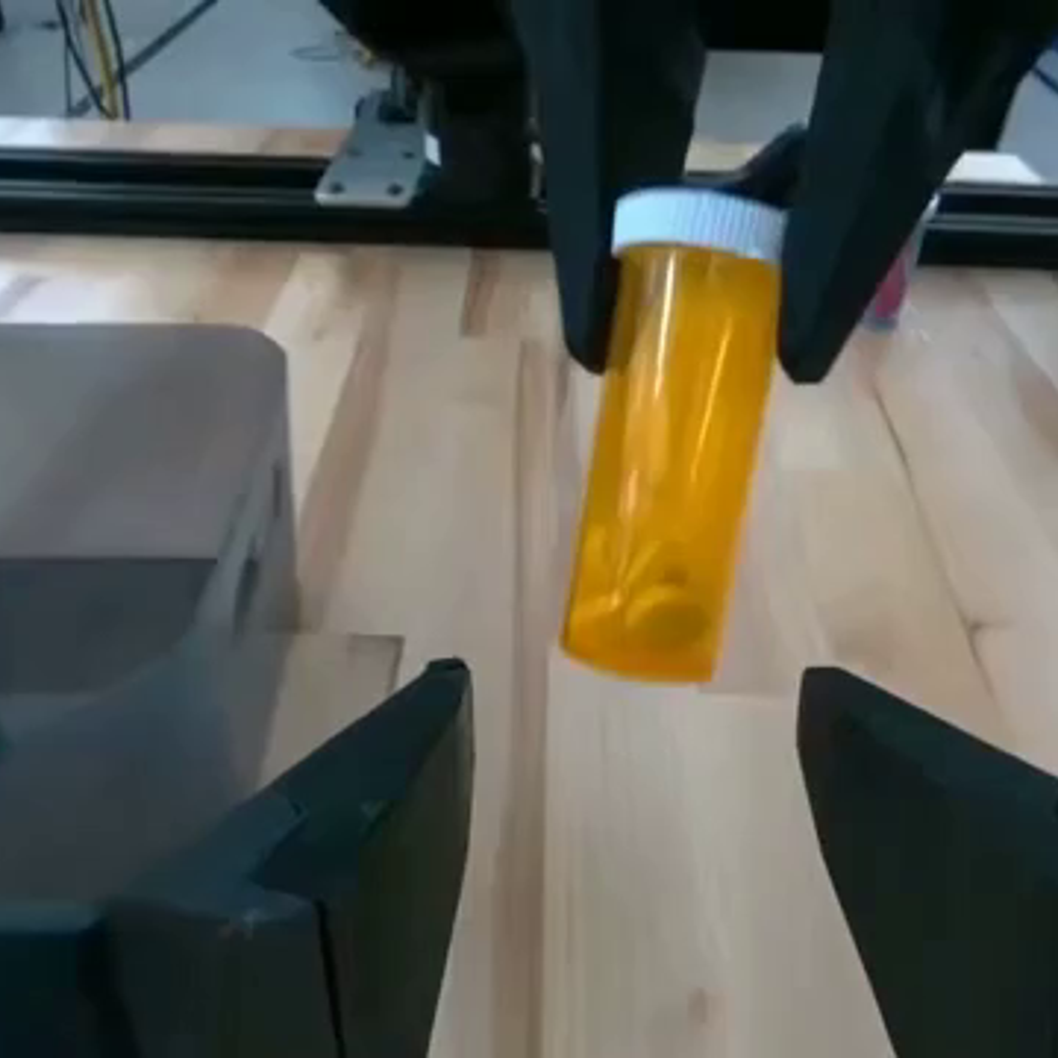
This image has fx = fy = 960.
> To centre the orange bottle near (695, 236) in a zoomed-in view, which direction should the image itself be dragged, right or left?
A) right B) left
B
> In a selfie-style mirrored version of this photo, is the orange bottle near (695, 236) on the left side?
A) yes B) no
A
